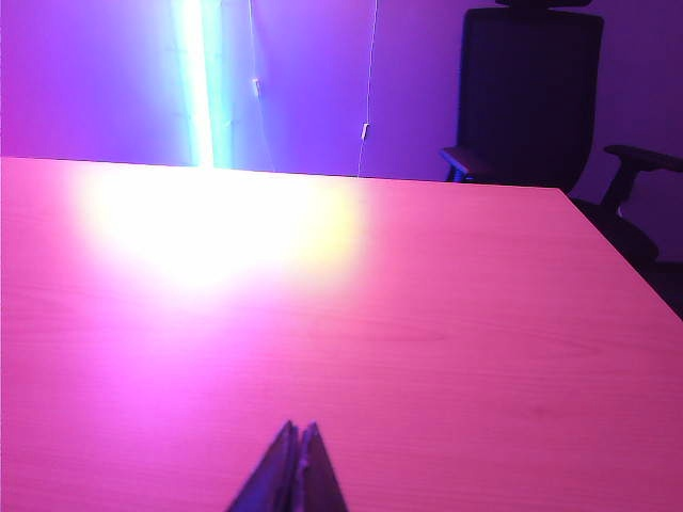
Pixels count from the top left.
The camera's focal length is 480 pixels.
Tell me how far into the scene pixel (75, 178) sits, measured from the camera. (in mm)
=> 694 millimetres
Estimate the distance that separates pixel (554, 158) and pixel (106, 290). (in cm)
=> 156.6 centimetres
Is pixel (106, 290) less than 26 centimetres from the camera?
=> no
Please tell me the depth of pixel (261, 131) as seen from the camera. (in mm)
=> 1892 millimetres
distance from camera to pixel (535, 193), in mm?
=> 737 millimetres
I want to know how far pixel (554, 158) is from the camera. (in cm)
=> 165.3 centimetres
